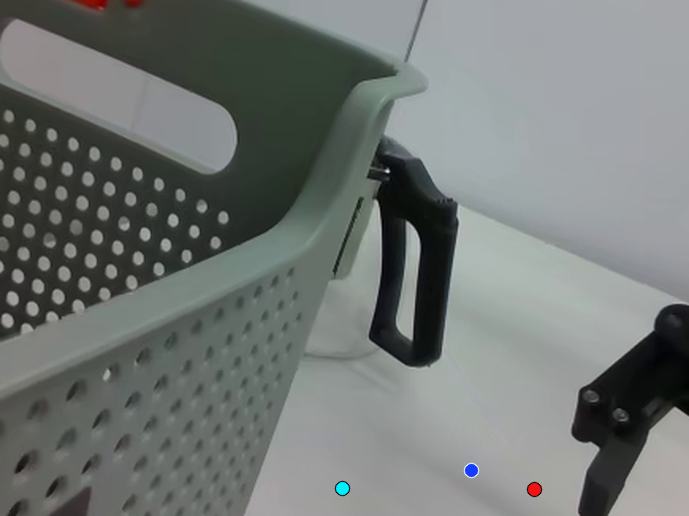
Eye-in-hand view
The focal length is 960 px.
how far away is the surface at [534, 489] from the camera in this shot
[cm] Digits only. 47.3
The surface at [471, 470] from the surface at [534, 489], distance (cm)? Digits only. 3.2
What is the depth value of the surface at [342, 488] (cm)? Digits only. 42.3
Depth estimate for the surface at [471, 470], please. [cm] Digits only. 47.0
